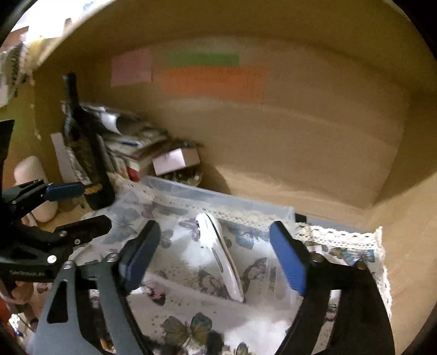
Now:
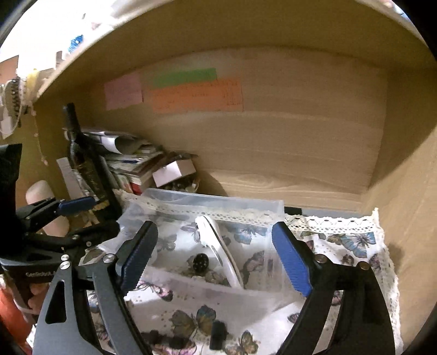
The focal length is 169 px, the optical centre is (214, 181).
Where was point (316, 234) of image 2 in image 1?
[319, 245]
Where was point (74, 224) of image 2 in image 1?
[63, 205]
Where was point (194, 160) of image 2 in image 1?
[200, 150]
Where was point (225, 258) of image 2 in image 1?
[225, 262]
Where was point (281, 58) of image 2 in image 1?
[310, 57]
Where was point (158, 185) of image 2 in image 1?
[157, 173]
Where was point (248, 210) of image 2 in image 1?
[252, 212]
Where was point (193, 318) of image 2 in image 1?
[187, 326]
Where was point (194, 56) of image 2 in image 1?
[216, 38]
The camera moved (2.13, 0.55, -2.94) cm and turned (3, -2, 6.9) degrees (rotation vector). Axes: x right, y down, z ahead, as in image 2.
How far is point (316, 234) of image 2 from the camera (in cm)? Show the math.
Match in image 1: (319, 245)
Lens distortion: too large to triangulate
Estimated depth ≈ 26.2 cm
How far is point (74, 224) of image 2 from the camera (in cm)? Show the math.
Match in image 1: (63, 205)
Lens distortion: too large to triangulate
Estimated depth ≈ 33.5 cm
